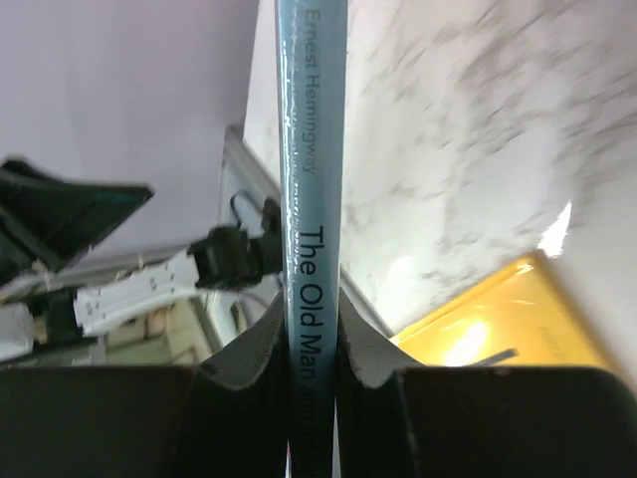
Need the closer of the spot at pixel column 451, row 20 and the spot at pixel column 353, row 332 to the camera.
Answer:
The spot at pixel column 353, row 332.
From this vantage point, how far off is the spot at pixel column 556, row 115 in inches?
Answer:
10.1 in.
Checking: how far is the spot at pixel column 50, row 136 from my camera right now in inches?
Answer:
24.2 in.
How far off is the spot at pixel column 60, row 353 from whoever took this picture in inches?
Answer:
20.8 in.
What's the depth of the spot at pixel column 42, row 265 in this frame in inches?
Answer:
11.7 in.
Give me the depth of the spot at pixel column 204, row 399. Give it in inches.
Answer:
1.5 in.
